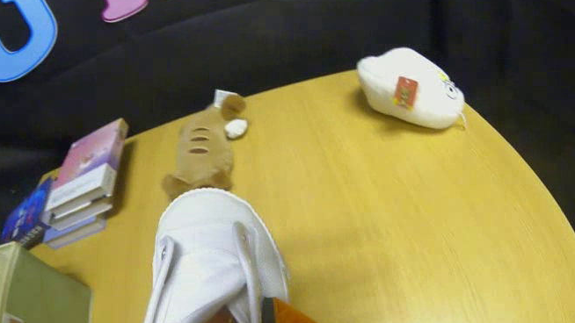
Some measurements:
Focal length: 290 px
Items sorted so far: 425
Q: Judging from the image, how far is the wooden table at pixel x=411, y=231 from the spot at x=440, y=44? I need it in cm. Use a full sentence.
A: The distance from the wooden table at pixel x=411, y=231 to the spot at x=440, y=44 is 77.9 centimeters.
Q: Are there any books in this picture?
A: Yes, on the left.
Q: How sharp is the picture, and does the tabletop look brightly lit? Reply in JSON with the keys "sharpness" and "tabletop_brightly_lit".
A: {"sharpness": "somewhat soft", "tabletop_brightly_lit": true}
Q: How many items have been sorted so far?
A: 425 items
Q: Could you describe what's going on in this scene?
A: A light wood-coloured tabletop with a curved edge stands against a dark background. A flat brown plush-like item lies near the back edge, a white soft-looking item with a red patch sits to the right, and a few books are at the left. A white, rounded object fills part of the foreground.
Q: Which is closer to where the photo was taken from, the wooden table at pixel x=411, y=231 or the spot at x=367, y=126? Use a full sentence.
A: Looking at the wooden table at pixel x=411, y=231 and the spot at x=367, y=126, the camera sits closer to the wooden table at pixel x=411, y=231.
